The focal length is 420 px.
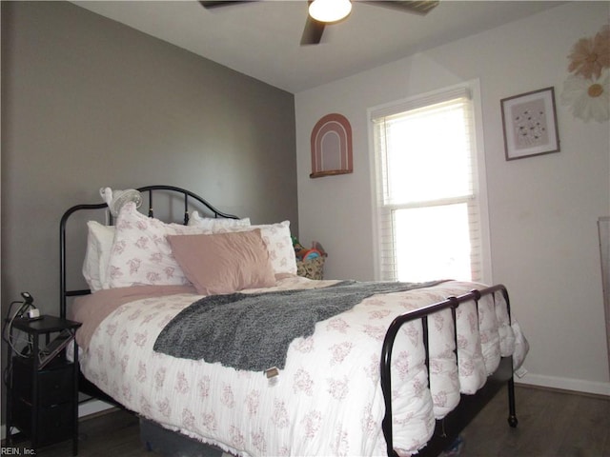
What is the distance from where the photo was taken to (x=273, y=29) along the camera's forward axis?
2963 millimetres

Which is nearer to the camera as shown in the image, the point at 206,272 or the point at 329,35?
the point at 206,272

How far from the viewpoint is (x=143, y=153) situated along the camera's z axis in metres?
2.88

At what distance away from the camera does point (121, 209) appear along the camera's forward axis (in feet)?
7.57

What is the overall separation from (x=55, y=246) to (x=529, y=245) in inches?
117

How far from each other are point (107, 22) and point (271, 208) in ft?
6.16

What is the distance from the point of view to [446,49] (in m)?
3.26

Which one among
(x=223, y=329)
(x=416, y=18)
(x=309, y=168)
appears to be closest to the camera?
(x=223, y=329)

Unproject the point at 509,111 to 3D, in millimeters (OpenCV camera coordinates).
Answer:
(1437, -820, 2965)

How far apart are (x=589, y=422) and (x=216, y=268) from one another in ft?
6.83

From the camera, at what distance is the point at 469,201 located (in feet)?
10.3

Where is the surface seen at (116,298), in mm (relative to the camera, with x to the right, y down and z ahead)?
(-901, 335, 2020)

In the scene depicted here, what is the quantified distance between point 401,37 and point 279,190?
1.65m

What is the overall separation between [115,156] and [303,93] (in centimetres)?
205

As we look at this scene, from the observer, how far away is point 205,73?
337 centimetres

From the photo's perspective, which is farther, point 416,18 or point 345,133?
point 345,133

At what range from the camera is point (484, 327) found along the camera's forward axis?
5.92 feet

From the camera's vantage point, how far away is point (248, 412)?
1.31 m

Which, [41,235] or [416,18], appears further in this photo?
[416,18]

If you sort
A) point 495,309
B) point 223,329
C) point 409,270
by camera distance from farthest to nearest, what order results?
point 409,270 → point 495,309 → point 223,329

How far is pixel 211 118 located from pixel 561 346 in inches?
118

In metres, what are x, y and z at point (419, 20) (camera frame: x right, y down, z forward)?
(0.79, -1.43, 2.89)

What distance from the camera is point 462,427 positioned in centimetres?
154
